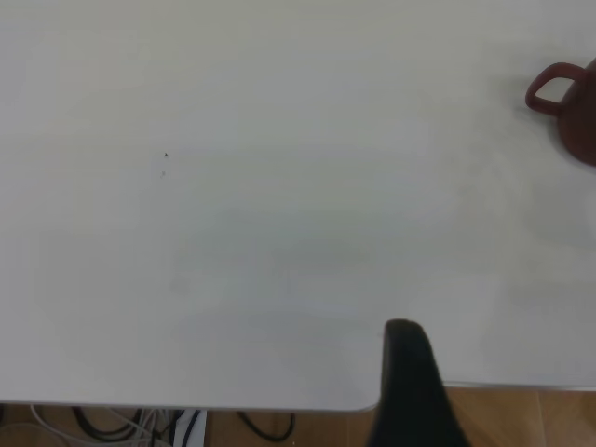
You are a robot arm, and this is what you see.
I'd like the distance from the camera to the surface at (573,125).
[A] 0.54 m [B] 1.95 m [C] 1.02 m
A
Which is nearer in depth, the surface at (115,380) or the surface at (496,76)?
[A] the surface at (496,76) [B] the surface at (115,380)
B
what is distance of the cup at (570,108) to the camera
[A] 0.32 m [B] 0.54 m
B
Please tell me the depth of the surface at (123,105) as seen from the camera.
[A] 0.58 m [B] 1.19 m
A
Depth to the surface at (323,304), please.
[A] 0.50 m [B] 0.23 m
A
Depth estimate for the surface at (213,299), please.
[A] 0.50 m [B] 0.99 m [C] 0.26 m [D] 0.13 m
A
